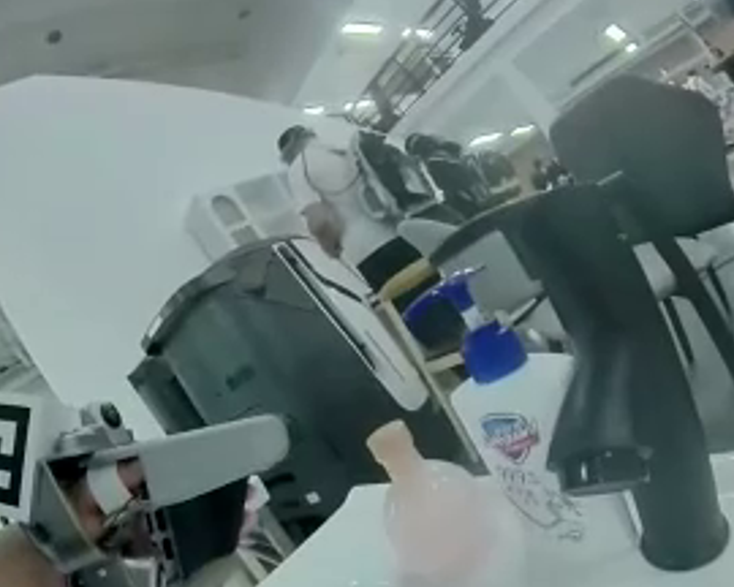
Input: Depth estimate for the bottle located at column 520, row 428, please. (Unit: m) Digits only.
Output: 0.19
